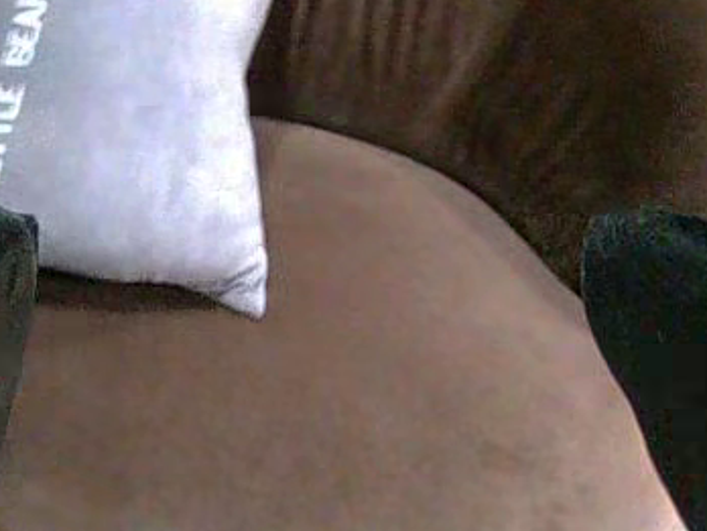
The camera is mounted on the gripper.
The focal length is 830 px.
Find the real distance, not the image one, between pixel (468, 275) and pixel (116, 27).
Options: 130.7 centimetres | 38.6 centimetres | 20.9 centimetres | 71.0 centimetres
38.6 centimetres
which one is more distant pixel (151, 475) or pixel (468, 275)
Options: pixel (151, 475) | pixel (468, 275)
pixel (468, 275)
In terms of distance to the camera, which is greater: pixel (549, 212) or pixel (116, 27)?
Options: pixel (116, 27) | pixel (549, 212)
pixel (549, 212)
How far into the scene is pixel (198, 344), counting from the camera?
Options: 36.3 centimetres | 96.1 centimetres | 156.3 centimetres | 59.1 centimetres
59.1 centimetres
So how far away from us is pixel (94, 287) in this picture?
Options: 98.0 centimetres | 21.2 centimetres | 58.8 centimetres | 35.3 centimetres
58.8 centimetres
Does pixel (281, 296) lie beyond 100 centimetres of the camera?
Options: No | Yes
No
